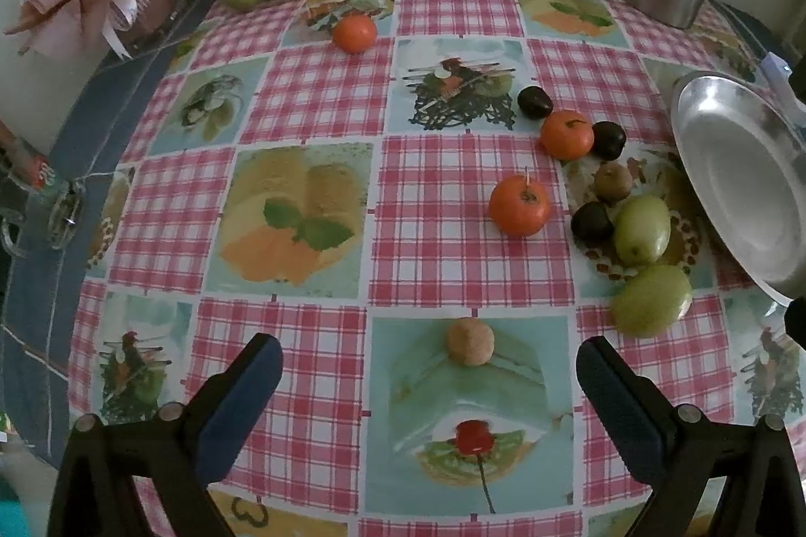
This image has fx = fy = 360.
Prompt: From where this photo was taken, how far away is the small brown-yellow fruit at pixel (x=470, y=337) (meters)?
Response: ~0.173 m

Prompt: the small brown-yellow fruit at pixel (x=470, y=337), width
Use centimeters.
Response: ~2.4 cm

